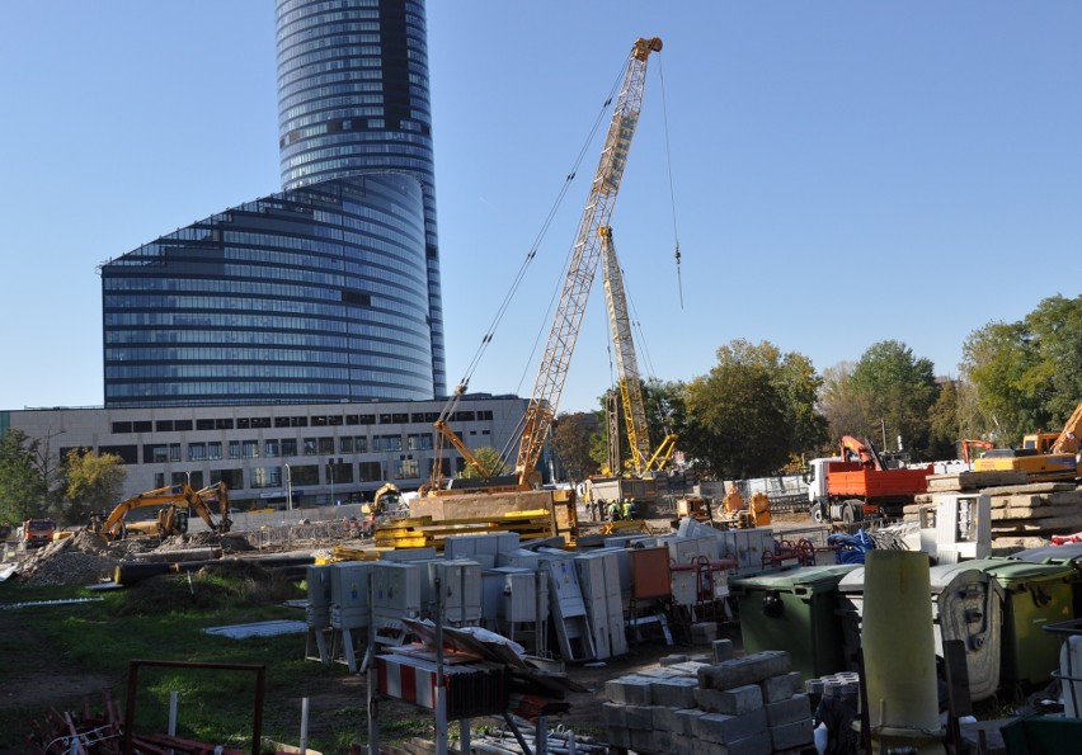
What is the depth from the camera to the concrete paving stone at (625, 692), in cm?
757.8
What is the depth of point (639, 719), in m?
7.367
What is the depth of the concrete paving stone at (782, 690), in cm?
714.1
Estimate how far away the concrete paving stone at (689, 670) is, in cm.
796.9
